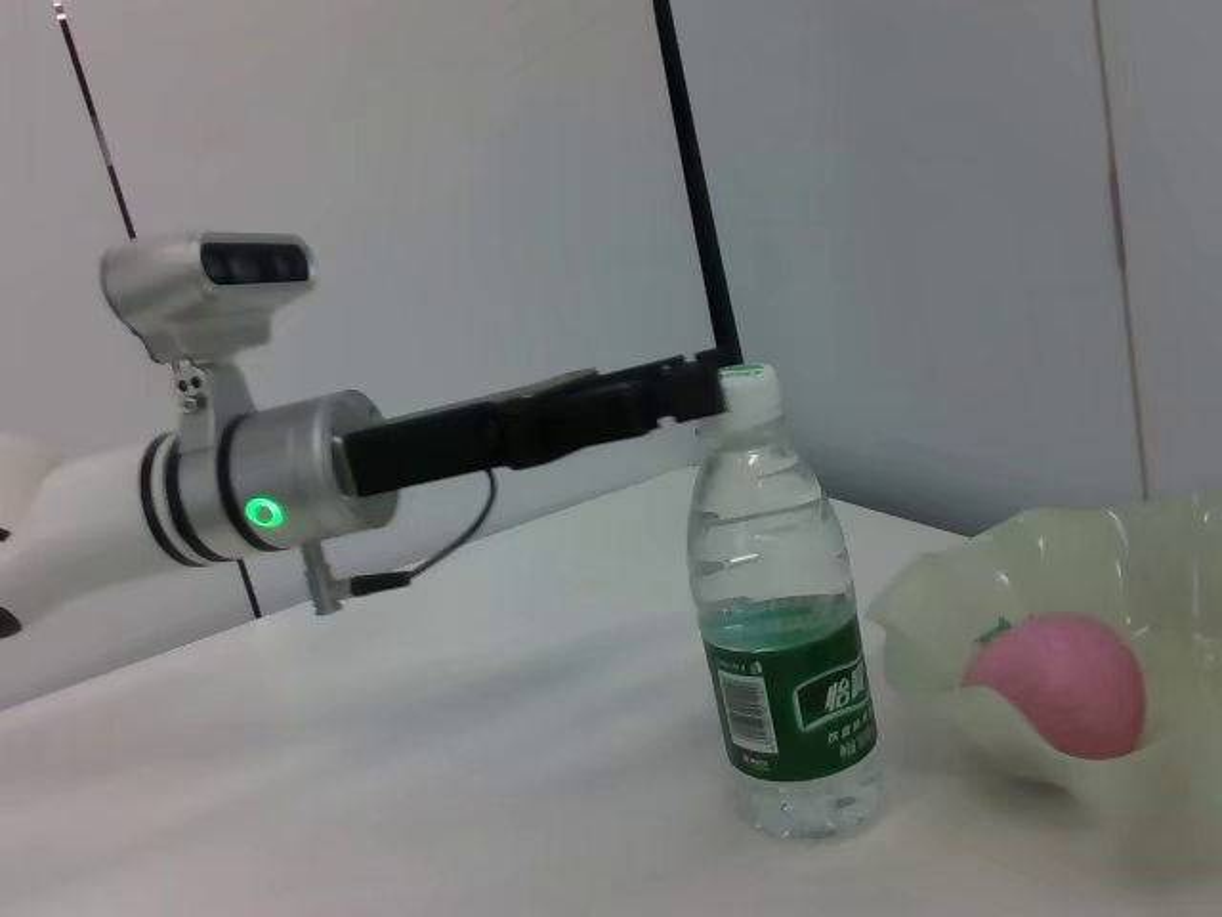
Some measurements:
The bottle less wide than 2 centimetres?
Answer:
Nope.
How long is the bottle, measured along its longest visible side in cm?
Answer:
Approximately 17.7 centimetres.
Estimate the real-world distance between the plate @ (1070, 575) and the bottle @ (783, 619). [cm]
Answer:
Approximately 19.1 centimetres.
